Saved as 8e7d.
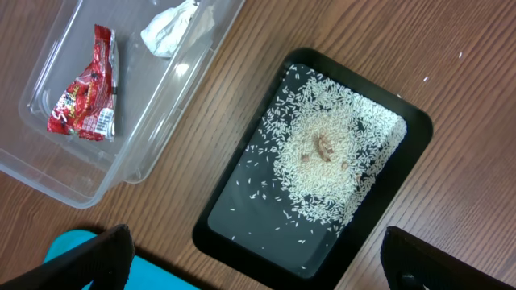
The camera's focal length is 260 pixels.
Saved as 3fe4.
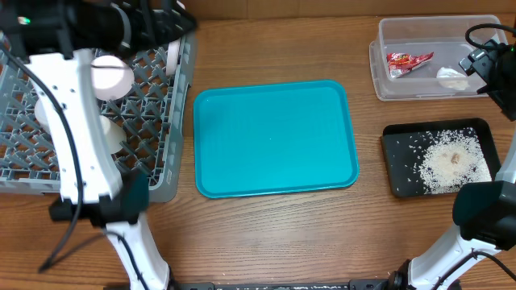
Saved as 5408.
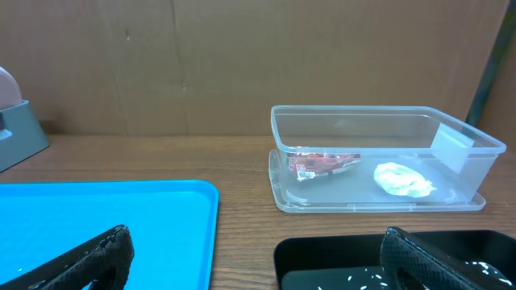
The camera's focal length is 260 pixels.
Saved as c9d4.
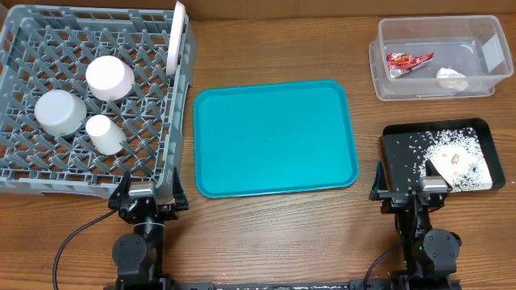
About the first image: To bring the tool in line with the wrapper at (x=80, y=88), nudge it left.
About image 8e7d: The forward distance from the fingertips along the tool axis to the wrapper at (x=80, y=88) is 22.1 cm.
